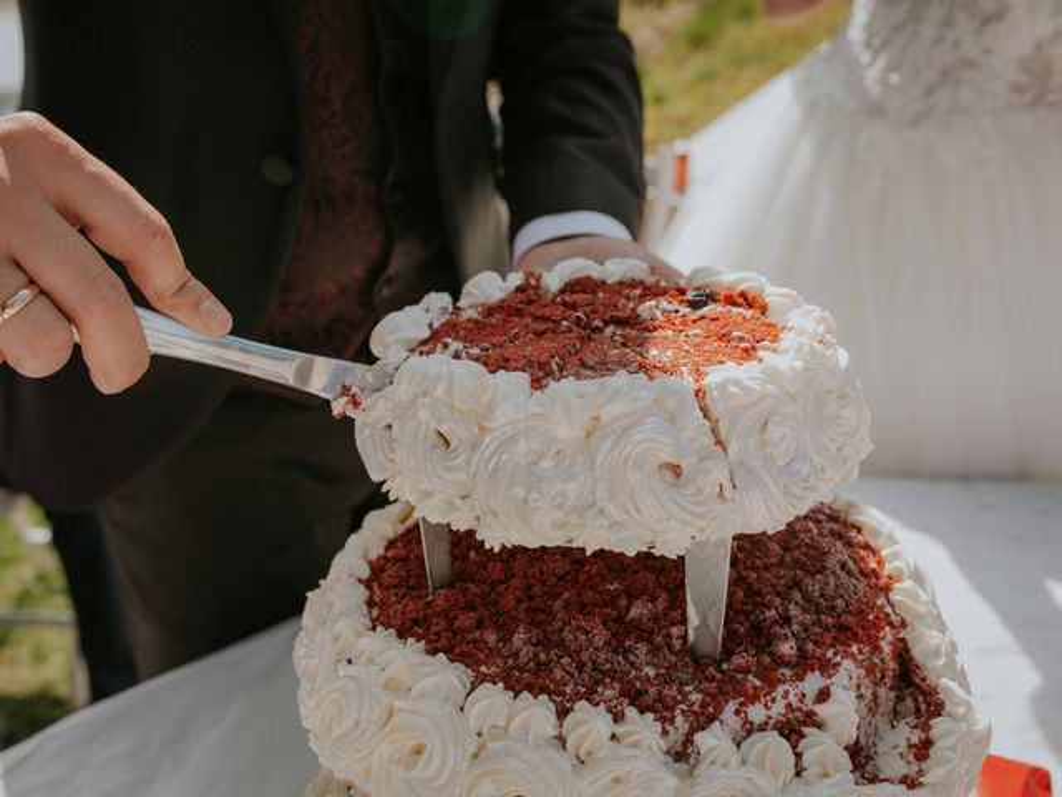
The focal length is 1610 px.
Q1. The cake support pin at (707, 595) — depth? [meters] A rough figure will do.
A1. 0.68

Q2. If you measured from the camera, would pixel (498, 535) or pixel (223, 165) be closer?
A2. pixel (498, 535)

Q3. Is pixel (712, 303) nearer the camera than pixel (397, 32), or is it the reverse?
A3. pixel (712, 303)

